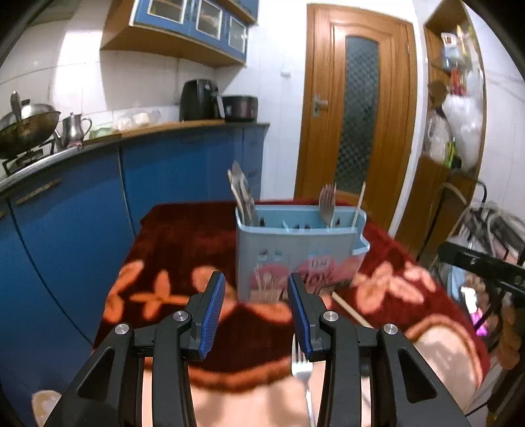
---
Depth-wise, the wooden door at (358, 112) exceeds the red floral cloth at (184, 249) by 81.8 cm.
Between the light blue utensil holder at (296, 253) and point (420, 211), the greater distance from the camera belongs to point (420, 211).
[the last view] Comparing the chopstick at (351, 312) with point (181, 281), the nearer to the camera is the chopstick at (351, 312).
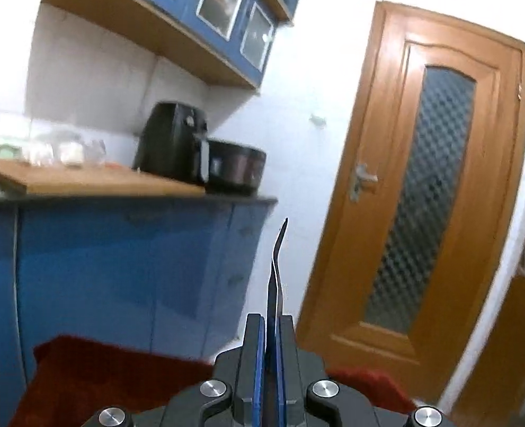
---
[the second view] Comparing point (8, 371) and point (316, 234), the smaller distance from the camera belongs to point (8, 371).
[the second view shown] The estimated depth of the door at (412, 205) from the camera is 136.5 cm.
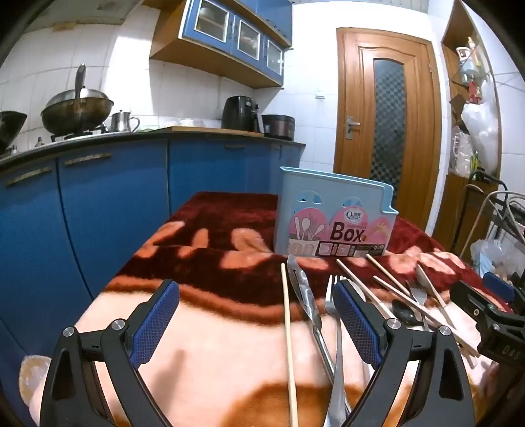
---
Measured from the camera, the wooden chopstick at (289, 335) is 14.6 cm away.
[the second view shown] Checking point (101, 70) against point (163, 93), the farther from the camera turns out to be point (163, 93).
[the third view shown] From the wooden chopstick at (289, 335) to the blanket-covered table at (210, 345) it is 6.3 cm.
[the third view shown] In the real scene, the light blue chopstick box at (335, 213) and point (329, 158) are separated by 142.5 cm, point to point.
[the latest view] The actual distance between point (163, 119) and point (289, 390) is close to 130.8 cm.
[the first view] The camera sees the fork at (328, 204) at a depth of 26.7 cm.
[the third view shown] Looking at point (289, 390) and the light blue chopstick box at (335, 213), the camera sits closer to point (289, 390).
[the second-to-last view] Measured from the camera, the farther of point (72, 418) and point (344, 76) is point (344, 76).
